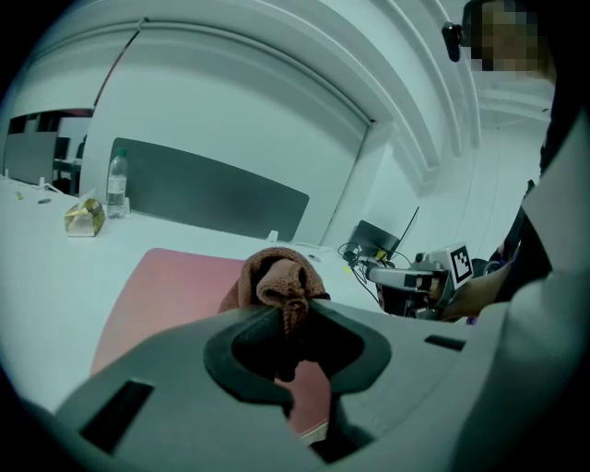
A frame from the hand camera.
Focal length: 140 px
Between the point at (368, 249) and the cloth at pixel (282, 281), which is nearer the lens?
The cloth at pixel (282, 281).

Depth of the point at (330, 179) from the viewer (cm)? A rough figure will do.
94 cm.

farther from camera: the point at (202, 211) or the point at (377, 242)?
The point at (377, 242).

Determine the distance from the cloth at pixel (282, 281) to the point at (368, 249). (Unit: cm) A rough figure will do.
109 cm.

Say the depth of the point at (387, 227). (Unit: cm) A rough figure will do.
115 cm.

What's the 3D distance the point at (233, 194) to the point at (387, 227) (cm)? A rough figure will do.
128 cm.

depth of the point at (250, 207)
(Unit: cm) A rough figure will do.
52 cm.

